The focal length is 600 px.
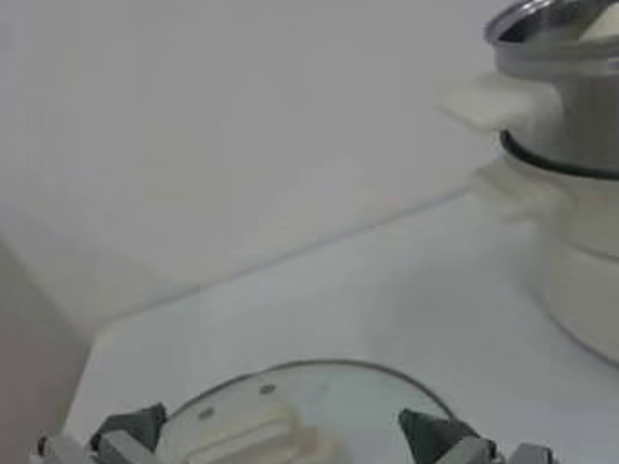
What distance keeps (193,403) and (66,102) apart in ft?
1.174

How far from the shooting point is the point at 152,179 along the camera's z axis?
2.231 ft

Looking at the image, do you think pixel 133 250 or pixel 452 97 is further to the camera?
pixel 133 250

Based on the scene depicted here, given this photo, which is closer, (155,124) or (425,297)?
(425,297)

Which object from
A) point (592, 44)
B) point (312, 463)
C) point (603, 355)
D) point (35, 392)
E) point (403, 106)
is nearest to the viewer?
point (592, 44)

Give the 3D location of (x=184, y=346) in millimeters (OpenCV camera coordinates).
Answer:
(-132, 121, 617)

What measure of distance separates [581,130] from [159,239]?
495mm

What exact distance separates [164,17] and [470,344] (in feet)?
1.438

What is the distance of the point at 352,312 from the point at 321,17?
30.7cm

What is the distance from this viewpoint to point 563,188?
1.212ft

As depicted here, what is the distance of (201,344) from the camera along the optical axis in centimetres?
61.0

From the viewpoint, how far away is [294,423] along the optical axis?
39.0cm

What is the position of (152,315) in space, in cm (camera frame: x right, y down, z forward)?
(-19.1, 10.1, 70.7)

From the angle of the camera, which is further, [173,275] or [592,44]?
[173,275]

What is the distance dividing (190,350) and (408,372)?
239mm

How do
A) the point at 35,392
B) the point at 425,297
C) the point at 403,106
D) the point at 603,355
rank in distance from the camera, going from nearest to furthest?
the point at 603,355
the point at 425,297
the point at 403,106
the point at 35,392

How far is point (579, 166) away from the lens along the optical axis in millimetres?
355

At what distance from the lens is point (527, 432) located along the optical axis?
38.9 cm

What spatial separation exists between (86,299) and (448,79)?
1.635 ft

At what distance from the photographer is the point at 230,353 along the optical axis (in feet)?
1.900

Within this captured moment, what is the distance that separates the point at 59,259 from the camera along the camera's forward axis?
2.299 feet

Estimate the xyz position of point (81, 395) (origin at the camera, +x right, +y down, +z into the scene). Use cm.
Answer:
(-23.7, 16.9, 59.2)

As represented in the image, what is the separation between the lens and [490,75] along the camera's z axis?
1.307 ft
